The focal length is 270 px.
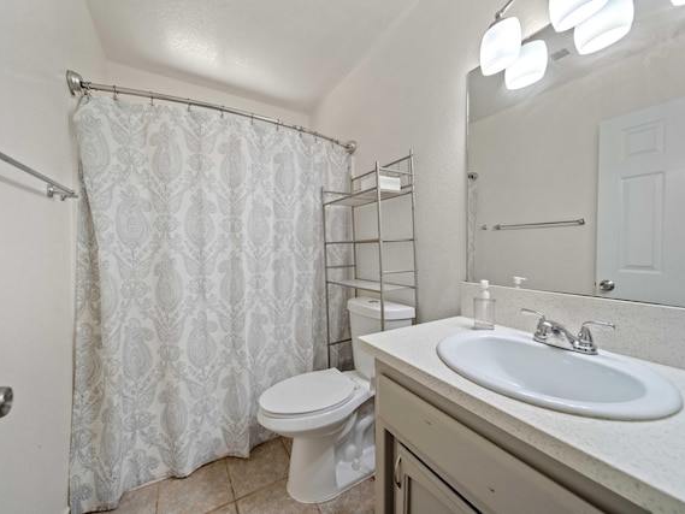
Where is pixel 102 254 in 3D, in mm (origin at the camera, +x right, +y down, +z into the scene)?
(-1057, -11, 1172)

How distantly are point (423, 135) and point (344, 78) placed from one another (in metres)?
0.91

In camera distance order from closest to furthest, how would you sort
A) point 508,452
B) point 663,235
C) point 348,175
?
point 508,452 < point 663,235 < point 348,175

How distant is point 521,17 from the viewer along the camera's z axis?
0.94 metres

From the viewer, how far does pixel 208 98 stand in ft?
6.35

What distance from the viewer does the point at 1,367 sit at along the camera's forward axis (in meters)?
0.67

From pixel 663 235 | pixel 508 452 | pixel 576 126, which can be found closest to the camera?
pixel 508 452

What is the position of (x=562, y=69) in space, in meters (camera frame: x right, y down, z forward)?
(0.71, -0.60, 0.85)

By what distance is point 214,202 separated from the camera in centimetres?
141

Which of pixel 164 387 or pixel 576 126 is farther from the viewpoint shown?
pixel 164 387

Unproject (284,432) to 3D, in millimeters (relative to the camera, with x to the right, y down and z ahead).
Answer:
(-234, 716, 1083)

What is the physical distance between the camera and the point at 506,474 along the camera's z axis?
1.56ft

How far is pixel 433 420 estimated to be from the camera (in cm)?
62

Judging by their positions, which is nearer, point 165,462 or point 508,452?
point 508,452

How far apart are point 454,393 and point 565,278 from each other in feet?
1.95

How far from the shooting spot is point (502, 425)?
1.55 feet

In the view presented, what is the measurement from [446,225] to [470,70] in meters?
0.65

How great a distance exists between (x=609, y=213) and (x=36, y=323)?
5.81 feet

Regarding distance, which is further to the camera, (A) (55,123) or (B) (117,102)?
(B) (117,102)

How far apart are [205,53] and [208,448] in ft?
7.36

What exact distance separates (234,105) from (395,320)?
197 cm

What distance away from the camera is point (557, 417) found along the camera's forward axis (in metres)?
0.45

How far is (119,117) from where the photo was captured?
48.1 inches
